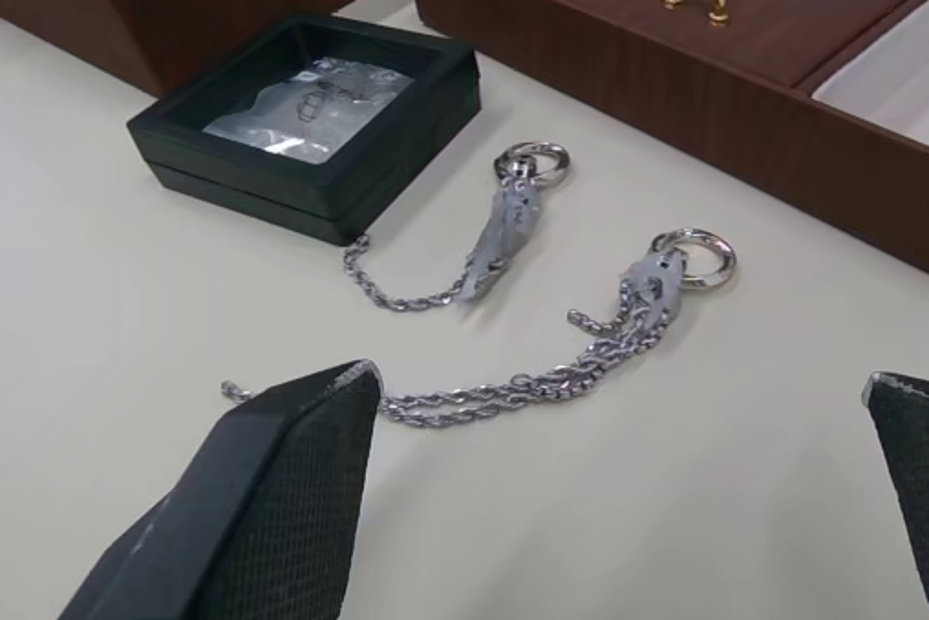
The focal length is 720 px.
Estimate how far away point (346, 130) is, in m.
0.198
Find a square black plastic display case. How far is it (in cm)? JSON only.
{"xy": [335, 198], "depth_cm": 17.1}
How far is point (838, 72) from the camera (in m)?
0.169
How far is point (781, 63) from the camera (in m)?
0.173
